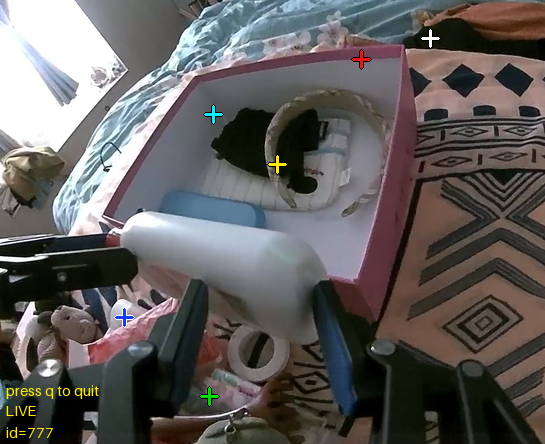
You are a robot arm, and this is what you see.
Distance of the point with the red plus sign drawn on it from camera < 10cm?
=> no
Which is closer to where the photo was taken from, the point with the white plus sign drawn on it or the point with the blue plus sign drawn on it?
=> point with the blue plus sign drawn on it
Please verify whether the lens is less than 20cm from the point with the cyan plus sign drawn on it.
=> no
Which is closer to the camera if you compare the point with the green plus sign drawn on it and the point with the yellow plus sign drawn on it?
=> point with the green plus sign drawn on it
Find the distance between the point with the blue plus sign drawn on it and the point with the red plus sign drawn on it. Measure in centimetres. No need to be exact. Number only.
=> 38
